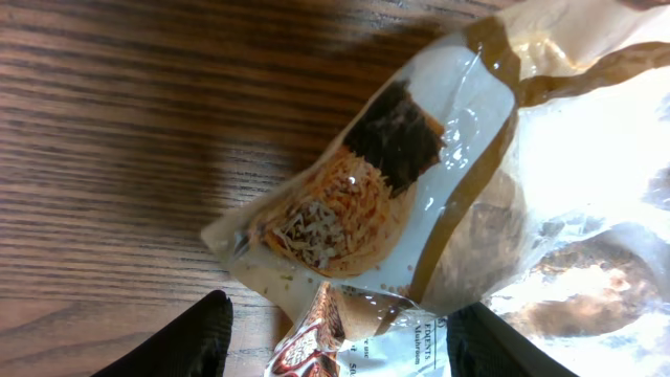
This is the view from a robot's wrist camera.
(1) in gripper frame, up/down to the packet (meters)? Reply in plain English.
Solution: Move 0.046 metres up.
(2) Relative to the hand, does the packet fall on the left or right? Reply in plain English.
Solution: The packet? right.
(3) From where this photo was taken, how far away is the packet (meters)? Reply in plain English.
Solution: I'd estimate 0.069 metres.
